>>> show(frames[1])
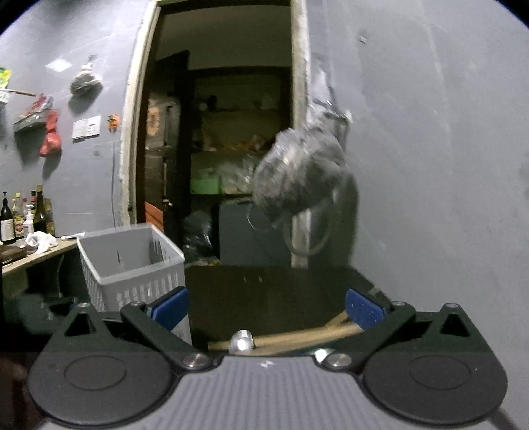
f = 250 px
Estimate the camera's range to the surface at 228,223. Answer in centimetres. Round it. Approximately 128 cm.
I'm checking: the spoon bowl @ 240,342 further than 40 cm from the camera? No
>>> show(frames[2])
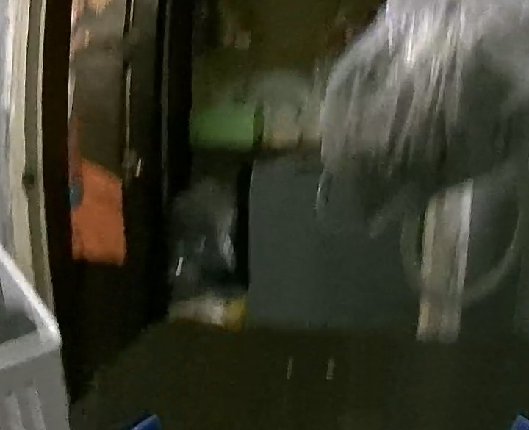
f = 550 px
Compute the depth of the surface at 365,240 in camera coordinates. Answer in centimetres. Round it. Roughly 114 cm from the viewpoint.
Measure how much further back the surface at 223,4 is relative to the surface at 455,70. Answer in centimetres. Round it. The surface at 223,4 sits 156 cm further back.
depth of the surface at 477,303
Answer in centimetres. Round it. About 73 cm.
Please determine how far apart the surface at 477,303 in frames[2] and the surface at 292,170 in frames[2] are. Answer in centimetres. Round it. It comes to 55 cm.
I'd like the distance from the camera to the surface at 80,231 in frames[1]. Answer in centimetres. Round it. That's 89 cm.
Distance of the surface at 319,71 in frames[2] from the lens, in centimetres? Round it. Approximately 200 cm.
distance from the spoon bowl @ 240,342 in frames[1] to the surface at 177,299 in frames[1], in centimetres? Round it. Close to 23 cm.
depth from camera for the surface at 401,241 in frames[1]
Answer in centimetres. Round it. I'd say 44 cm.
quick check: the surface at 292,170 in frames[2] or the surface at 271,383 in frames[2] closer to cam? The surface at 271,383 in frames[2], I think.
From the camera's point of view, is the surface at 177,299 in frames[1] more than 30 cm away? No
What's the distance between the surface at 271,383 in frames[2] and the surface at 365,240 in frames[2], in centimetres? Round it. Looks like 72 cm.
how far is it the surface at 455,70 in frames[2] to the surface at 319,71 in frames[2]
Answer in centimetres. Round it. Best guess: 160 cm.
